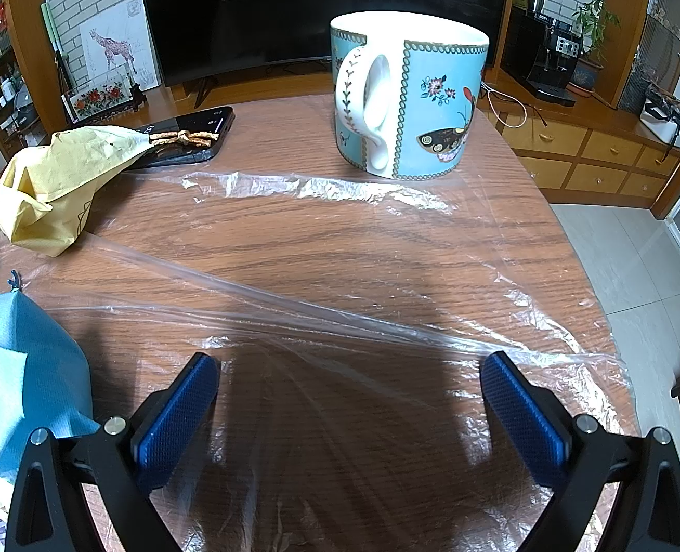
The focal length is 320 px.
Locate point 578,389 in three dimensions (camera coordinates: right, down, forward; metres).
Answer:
(0.097, 0.048, 0.099)

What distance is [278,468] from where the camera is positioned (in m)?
0.09

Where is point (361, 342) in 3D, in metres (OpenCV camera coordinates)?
(0.008, 0.025, 0.118)

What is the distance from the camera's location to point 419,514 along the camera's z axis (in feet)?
0.27

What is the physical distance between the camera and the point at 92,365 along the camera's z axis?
113mm

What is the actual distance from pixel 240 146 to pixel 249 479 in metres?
0.19

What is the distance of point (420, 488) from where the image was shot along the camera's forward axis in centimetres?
8.7

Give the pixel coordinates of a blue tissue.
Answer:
(10, 362)

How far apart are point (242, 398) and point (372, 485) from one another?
0.06m

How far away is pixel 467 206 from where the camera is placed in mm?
157

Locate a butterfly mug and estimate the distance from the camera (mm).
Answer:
(410, 97), 126 mm

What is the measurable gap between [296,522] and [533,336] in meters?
0.12

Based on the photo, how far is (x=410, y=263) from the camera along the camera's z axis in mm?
137

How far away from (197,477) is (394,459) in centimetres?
7.0

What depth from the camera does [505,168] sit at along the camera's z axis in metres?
0.18

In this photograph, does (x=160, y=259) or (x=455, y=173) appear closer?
(x=160, y=259)

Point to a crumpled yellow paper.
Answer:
(57, 180)

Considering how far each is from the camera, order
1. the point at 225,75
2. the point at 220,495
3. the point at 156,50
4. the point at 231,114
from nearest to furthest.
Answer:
the point at 220,495 → the point at 231,114 → the point at 156,50 → the point at 225,75

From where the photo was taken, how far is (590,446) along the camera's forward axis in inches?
1.96

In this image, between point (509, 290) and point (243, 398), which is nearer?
point (243, 398)
